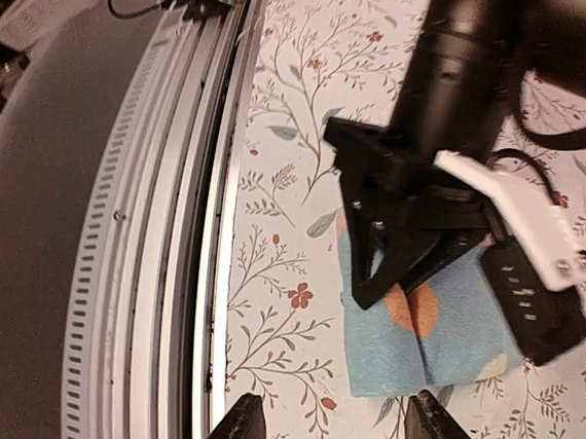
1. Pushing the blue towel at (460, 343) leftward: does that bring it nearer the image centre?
Yes.
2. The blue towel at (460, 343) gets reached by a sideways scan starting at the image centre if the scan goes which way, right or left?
Right.
